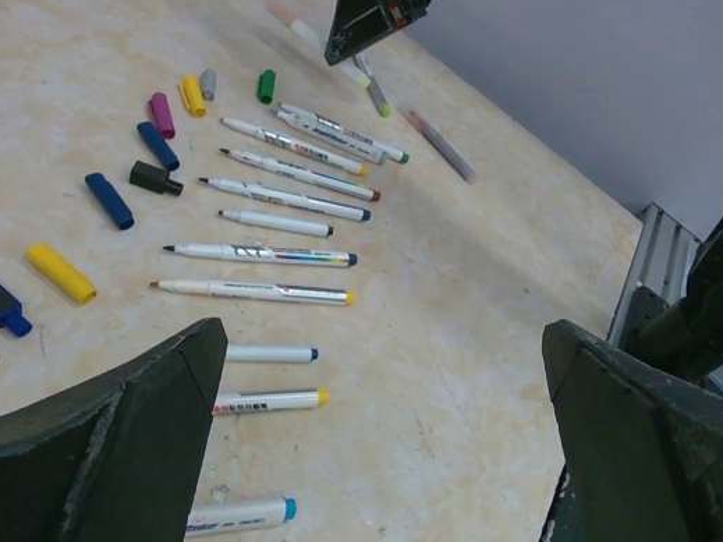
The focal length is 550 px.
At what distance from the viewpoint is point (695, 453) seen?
74mm

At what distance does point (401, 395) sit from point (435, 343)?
0.185 feet

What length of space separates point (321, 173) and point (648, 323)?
0.319 meters

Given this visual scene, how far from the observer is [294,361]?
0.336 metres

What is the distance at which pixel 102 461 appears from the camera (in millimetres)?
88

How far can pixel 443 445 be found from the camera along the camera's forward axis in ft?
1.142

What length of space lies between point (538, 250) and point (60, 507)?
0.509 meters

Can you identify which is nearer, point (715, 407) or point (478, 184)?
point (715, 407)

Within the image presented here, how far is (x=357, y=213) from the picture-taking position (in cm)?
44.0

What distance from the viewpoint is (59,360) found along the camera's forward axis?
0.282 metres

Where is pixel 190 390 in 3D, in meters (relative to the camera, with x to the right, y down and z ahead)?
(-0.039, 0.027, 0.126)

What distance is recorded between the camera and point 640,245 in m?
0.635

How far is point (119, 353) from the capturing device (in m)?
0.297

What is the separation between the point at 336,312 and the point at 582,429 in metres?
0.269

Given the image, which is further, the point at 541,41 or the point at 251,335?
the point at 541,41

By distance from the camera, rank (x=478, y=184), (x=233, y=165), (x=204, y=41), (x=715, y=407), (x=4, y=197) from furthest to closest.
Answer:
1. (x=478, y=184)
2. (x=204, y=41)
3. (x=233, y=165)
4. (x=4, y=197)
5. (x=715, y=407)

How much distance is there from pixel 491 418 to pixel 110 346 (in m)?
0.247

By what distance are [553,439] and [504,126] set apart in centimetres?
42.3

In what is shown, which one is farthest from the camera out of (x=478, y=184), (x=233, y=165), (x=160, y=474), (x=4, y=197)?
(x=478, y=184)

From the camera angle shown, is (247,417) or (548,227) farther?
(548,227)

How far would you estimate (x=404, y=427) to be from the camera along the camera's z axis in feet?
1.129

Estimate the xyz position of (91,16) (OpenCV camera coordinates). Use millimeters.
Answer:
(-230, -217, 465)

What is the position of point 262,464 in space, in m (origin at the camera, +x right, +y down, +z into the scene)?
(-0.053, 0.103, 0.292)
